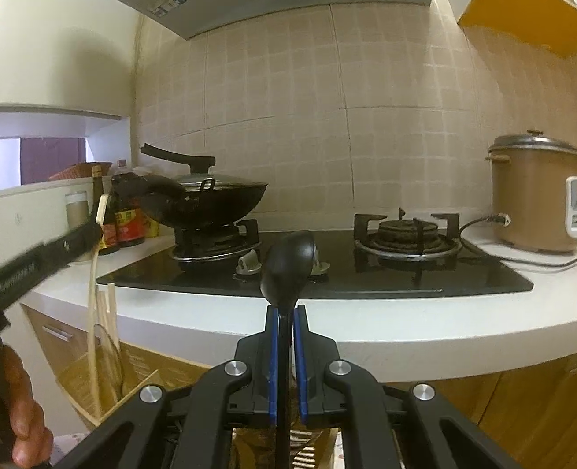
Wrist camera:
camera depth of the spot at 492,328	19.8 cm.
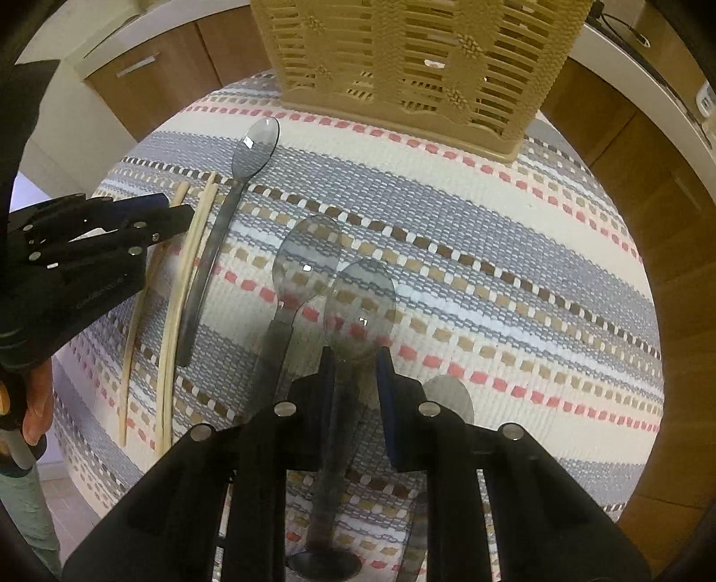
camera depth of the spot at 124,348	13.9 cm.
